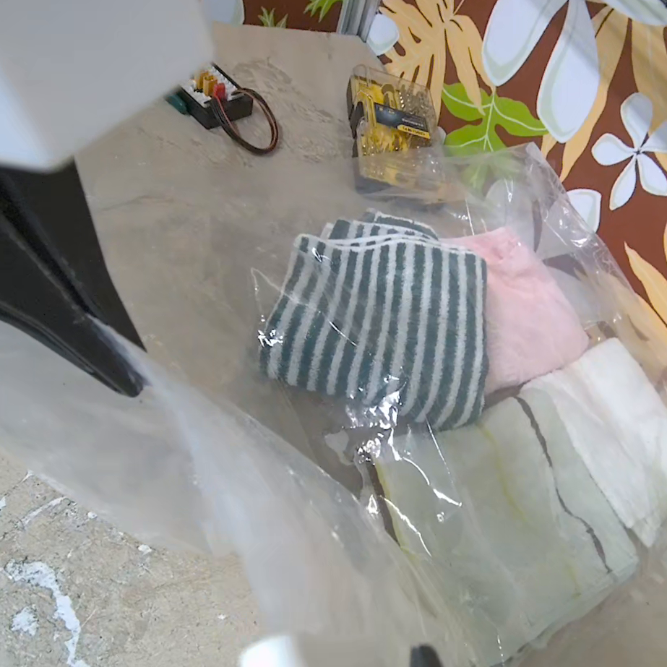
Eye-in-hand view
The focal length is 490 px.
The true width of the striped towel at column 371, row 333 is eighteen centimetres.
